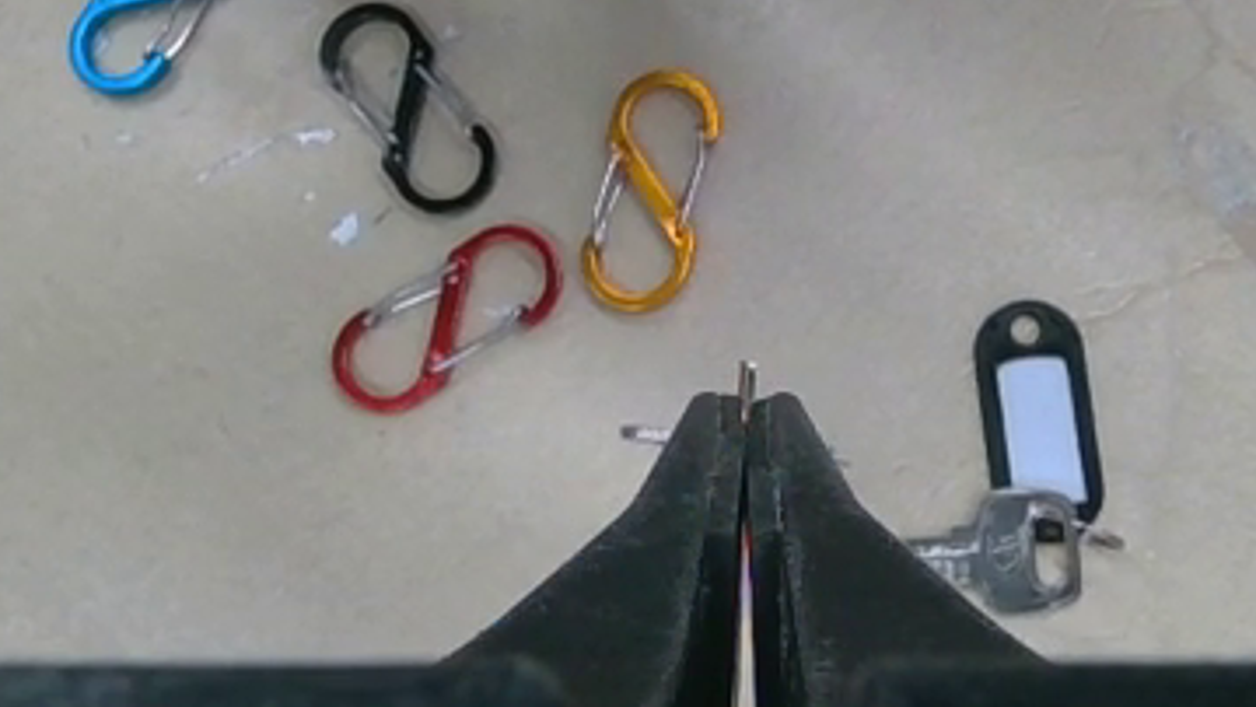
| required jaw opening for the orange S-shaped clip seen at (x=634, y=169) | 1.9cm |
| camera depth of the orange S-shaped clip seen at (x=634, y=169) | 28.5cm |
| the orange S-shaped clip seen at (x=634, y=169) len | 5.1cm |
